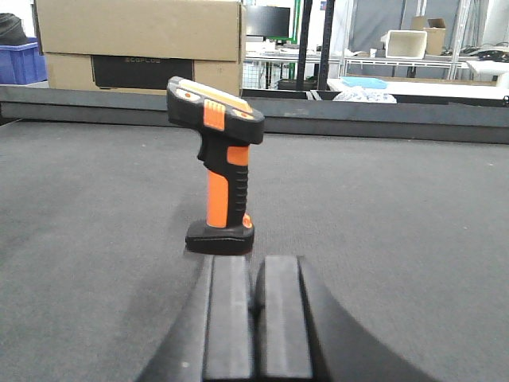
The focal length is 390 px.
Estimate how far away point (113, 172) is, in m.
0.68
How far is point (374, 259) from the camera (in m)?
0.44
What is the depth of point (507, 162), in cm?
79.8
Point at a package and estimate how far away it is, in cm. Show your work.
Location: (112, 45)
Edges: (42, 47), (242, 47)
Size in the image = 242 − 42 = 200 px
Physical size ≈ 49.5 cm
Depth = focal length × physical size / size in the image = 390 × 49.5 / 200 = 96.5 cm
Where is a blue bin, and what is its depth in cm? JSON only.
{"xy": [21, 64], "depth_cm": 175.9}
